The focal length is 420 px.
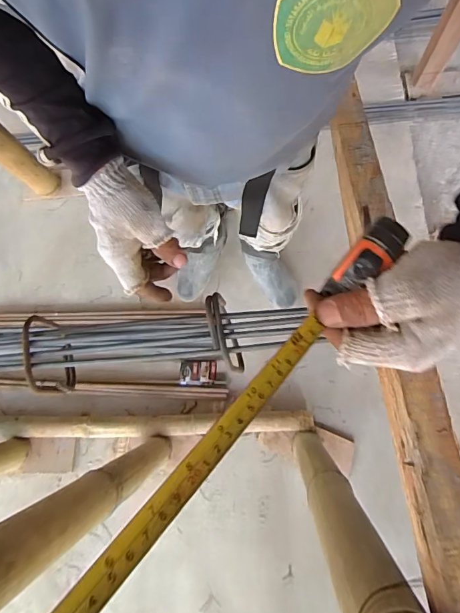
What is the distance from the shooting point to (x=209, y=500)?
1338 millimetres

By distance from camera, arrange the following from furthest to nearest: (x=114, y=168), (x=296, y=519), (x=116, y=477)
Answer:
(x=296, y=519) → (x=116, y=477) → (x=114, y=168)

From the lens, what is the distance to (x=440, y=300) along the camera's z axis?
0.865ft

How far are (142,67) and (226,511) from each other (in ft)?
4.195

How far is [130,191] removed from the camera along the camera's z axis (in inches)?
15.89

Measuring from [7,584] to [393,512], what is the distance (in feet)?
3.083

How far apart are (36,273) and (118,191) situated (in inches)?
43.96

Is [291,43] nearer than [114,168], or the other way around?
[291,43]

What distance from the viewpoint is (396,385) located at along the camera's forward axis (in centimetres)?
44.0

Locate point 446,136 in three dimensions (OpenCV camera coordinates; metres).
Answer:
(0.780, -0.628, 1.430)

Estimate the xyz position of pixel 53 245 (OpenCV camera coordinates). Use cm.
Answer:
(-59.7, -22.6, 140.2)

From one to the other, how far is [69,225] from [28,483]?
2.524 ft

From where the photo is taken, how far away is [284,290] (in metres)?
1.330

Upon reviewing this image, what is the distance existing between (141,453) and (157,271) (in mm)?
665

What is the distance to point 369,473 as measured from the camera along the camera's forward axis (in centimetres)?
126.4

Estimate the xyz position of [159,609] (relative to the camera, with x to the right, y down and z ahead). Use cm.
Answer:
(-18.5, 73.4, 131.4)

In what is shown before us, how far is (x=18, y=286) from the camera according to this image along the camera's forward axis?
1.401 metres

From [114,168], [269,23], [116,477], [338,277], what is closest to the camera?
[269,23]

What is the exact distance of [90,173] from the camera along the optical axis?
0.394 m

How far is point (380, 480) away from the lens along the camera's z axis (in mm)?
1244

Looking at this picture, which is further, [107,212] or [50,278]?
[50,278]

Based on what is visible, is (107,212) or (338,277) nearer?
(338,277)

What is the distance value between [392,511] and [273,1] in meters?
1.245
